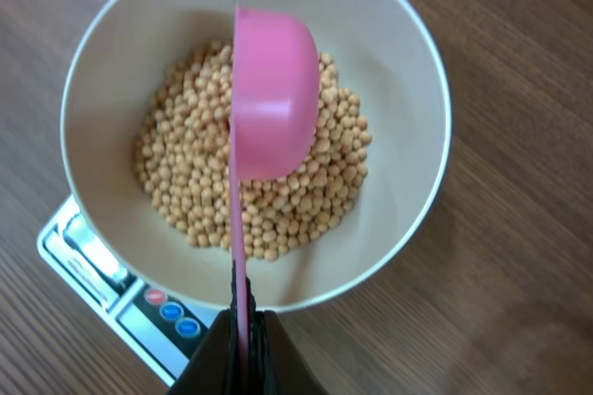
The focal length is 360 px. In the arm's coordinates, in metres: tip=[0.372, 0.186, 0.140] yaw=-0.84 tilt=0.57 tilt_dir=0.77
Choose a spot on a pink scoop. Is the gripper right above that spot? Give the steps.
Pink scoop: pixel (276, 55)
Where the gripper would land: (253, 293)
Gap right in the picture ≈ 0.007 m
Gap up in the picture ≈ 0.077 m
Picture right, in the arm's axes = (cos(yaw), sin(yaw)) = (cos(-0.84), sin(-0.84)) = (0.667, -0.745)
Picture up, in the arm's axes = (-sin(yaw), cos(yaw)) = (0.745, 0.667)
Move = gap right × picture right + gap up × picture up = 0.007 × (0.667, -0.745) + 0.077 × (0.745, 0.667) = (0.062, 0.046) m
New position = tip + move = (0.372, 0.186) + (0.062, 0.046) = (0.434, 0.232) m
Length of the move = √(0.062² + 0.046²) = 0.077 m
Lined up (within 0.02 m)? 0.077 ≥ 0.02, so no
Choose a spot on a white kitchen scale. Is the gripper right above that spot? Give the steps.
White kitchen scale: pixel (160, 324)
Where the gripper would land: (253, 293)
Gap right in the picture ≈ -0.060 m
Gap up in the picture ≈ -0.028 m
Picture right, in the arm's axes = (cos(yaw), sin(yaw)) = (cos(-0.84), sin(-0.84)) = (0.667, -0.745)
Picture up, in the arm's axes = (-sin(yaw), cos(yaw)) = (0.745, 0.667)
Move = gap right × picture right + gap up × picture up = -0.060 × (0.667, -0.745) + (-0.028) × (0.745, 0.667) = (-0.061, 0.026) m
New position = tip + move = (0.372, 0.186) + (-0.061, 0.026) = (0.311, 0.212) m
Length of the move = √((-0.061)² + 0.026²) = 0.066 m
Lined up (within 0.02 m)? 0.066 ≥ 0.02, so no
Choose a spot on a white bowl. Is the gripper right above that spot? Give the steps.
White bowl: pixel (144, 33)
Where the gripper would land: (253, 293)
Gap right in the picture ≈ -0.057 m
Gap up in the picture ≈ 0.130 m
Picture right, in the arm's axes = (cos(yaw), sin(yaw)) = (cos(-0.84), sin(-0.84)) = (0.667, -0.745)
Picture up, in the arm's axes = (-sin(yaw), cos(yaw)) = (0.745, 0.667)
Move = gap right × picture right + gap up × picture up = -0.057 × (0.667, -0.745) + 0.130 × (0.745, 0.667) = (0.059, 0.129) m
New position = tip + move = (0.372, 0.186) + (0.059, 0.129) = (0.431, 0.315) m
Length of the move = √(0.059² + 0.129²) = 0.142 m
Lined up (within 0.02 m)? 0.142 ≥ 0.02, so no
